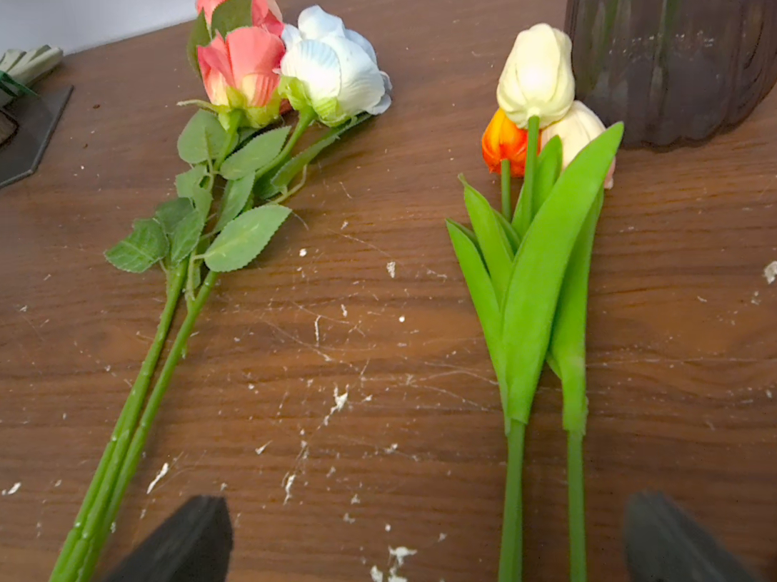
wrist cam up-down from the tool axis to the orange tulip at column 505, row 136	up: 2.5 centimetres
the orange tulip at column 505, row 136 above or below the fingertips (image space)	above
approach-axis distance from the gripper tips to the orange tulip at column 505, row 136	18.8 centimetres
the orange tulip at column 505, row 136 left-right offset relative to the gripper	right: 4.7 centimetres
